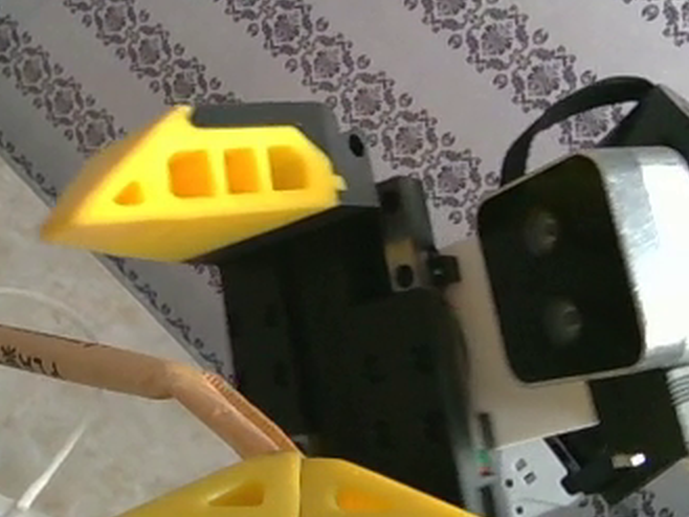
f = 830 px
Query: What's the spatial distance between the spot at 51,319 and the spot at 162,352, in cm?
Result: 13.0 centimeters
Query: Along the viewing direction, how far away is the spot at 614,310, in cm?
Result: 15.9 centimeters
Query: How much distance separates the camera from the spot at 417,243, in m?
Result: 0.214 meters
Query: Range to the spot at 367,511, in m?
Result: 0.079 meters
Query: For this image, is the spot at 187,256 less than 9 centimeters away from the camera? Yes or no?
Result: no
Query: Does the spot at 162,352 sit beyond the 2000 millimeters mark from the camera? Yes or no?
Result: no
